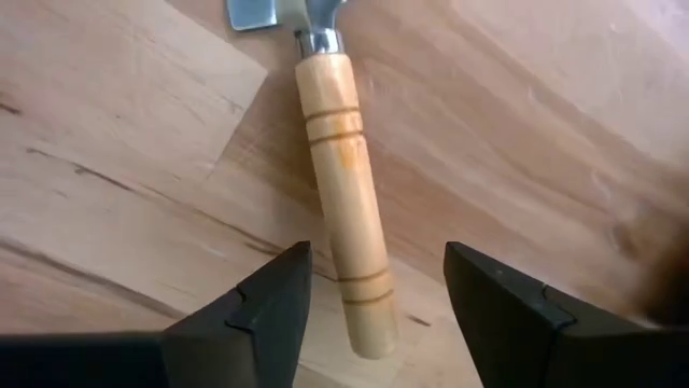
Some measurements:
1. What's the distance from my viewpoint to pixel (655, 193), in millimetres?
146mm, roughly.
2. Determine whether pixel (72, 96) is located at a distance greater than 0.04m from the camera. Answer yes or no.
Yes.
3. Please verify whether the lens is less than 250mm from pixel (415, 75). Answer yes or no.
Yes.
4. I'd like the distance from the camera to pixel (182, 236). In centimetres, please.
I'd say 12.0cm.
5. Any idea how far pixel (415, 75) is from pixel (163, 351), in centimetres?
approx 11.2cm
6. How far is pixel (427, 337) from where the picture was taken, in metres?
Somewhere near 0.143m.
